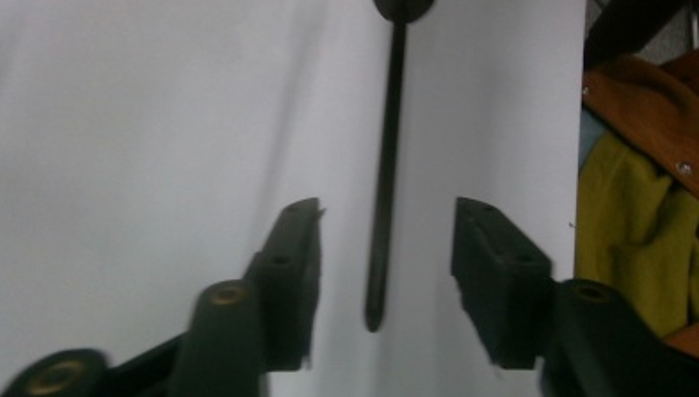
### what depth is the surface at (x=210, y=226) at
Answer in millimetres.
168 millimetres

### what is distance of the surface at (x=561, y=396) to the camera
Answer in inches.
2.6 inches

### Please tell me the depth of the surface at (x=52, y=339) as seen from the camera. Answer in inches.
5.9 inches

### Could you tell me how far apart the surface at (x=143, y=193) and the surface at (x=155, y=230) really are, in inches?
0.7 inches

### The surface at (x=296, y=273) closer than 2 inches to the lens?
no

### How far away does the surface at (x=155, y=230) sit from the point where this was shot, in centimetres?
16.5 centimetres

